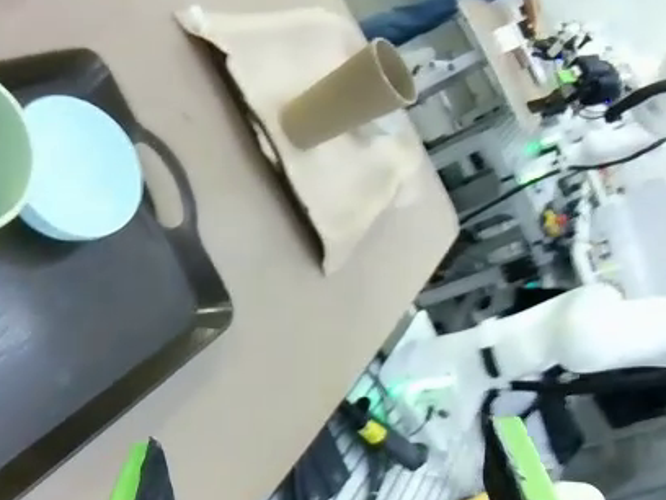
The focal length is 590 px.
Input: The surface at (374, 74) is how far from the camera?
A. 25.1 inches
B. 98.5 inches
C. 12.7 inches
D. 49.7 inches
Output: A
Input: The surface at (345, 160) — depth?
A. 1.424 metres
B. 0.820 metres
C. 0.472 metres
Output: B
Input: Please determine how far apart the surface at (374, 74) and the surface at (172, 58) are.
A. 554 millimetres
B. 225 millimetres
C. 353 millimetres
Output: B
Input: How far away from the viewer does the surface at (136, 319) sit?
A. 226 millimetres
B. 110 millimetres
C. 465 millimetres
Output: C
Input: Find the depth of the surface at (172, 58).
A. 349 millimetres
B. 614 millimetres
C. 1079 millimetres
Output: B
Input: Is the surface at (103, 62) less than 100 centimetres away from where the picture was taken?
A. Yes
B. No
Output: A
